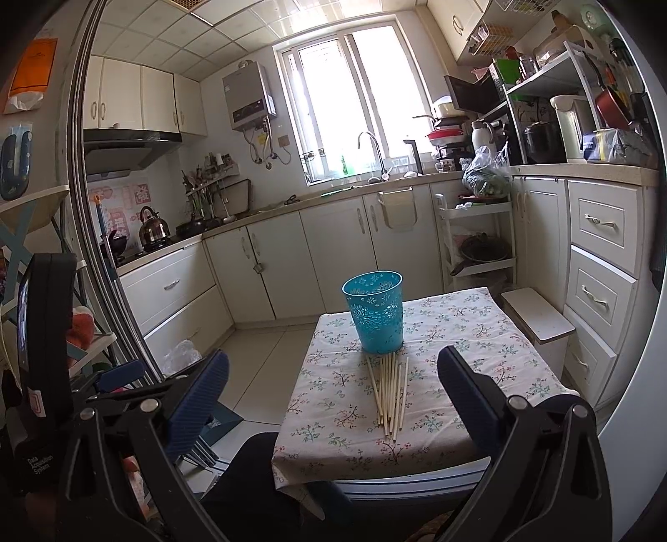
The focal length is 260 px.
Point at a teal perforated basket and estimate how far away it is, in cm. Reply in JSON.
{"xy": [374, 296], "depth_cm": 49.5}
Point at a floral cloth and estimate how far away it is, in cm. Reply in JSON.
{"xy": [332, 437], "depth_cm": 36.0}
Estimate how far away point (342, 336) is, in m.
0.666
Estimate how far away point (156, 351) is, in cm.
109.0
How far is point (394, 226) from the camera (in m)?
1.228
